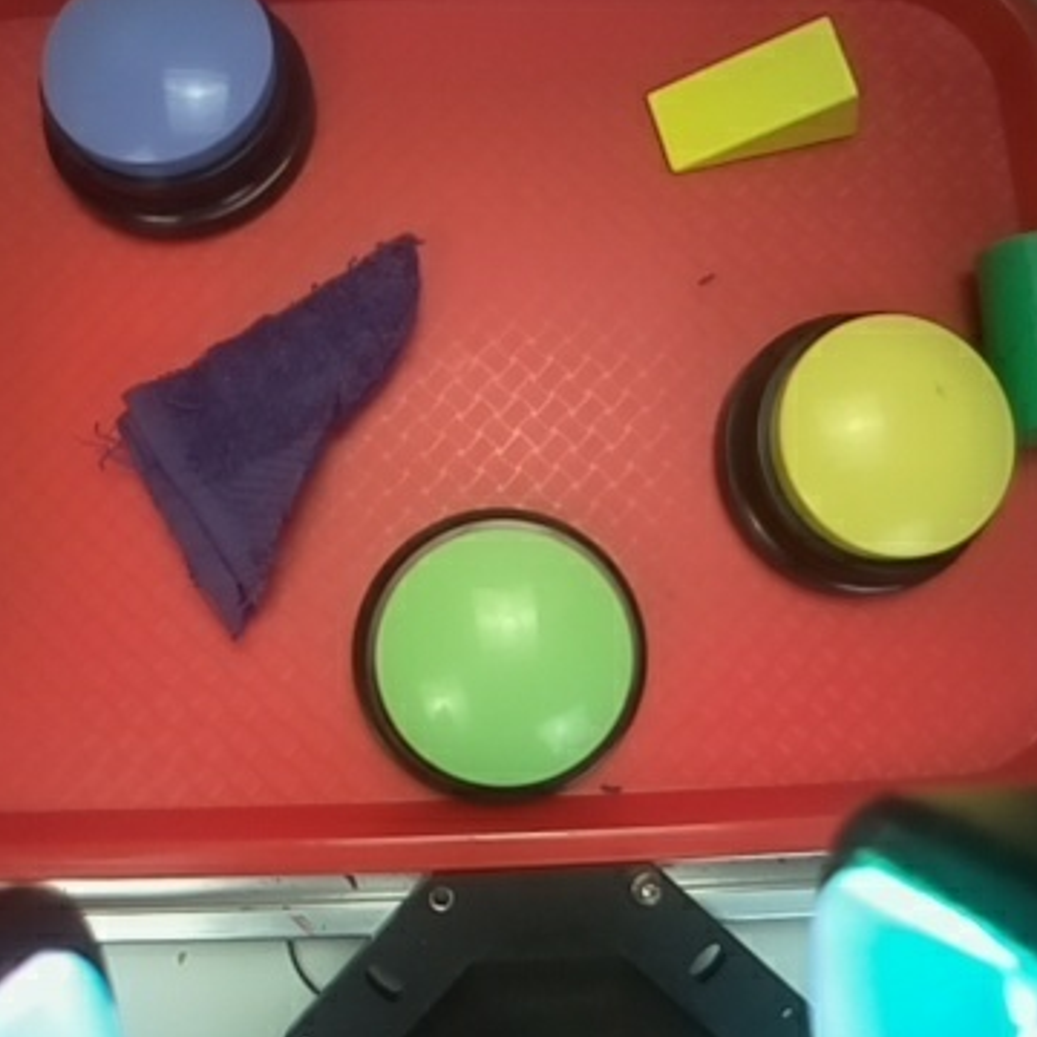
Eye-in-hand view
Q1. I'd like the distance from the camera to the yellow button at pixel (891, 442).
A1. Approximately 284 millimetres.

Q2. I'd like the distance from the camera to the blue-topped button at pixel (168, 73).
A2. Approximately 298 millimetres.

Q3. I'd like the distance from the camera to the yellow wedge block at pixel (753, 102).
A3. Approximately 318 millimetres.

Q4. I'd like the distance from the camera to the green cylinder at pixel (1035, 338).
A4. Approximately 306 millimetres.

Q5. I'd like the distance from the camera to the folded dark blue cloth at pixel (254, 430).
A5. Approximately 313 millimetres.

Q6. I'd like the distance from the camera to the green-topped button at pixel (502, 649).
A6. Approximately 277 millimetres.

